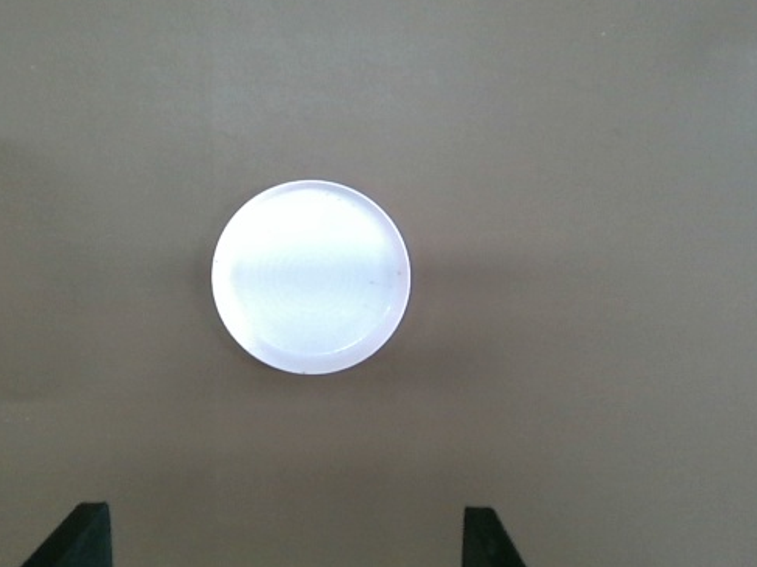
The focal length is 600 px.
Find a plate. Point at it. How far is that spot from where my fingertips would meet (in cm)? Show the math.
Where the fingertips would meet: pixel (294, 521), depth ≈ 16.4 cm
Plate: pixel (310, 261), depth ≈ 57.4 cm
Forward = object depth − fingertip depth = 57.4 − 16.4 = 41.0 cm
Right of the fingertips ≈ -1.2 cm
Down from the fingertips ≈ -9.9 cm
Distance = √(forward² + right² + down²) = √(41.0² + (-1.2)² + (-9.9)²) = 42.2 cm
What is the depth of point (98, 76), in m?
0.533
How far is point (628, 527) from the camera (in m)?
0.648
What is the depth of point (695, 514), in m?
0.645
